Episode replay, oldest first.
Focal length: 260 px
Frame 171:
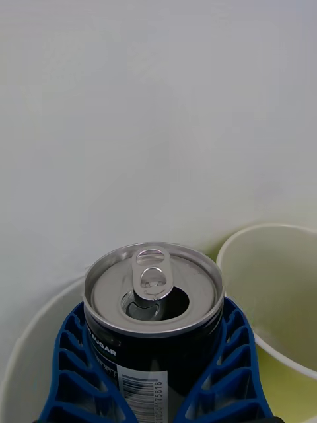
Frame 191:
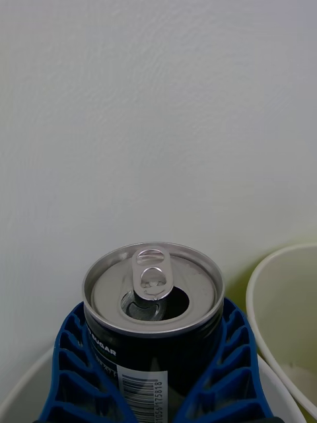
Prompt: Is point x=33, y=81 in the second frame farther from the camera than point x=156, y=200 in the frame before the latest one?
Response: no

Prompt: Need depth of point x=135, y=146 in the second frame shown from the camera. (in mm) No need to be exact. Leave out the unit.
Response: 181

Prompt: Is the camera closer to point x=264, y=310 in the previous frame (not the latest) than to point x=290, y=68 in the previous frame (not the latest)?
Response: no

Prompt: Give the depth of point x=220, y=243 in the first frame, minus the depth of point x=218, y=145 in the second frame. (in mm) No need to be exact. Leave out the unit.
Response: 154

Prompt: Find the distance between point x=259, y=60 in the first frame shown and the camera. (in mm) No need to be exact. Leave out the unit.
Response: 251

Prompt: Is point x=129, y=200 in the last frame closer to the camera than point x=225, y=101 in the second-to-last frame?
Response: yes

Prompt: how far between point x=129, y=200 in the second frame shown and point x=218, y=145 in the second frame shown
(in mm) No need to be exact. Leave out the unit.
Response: 85

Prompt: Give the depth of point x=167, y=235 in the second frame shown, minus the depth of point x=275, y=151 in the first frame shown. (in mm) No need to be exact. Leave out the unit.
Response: -95

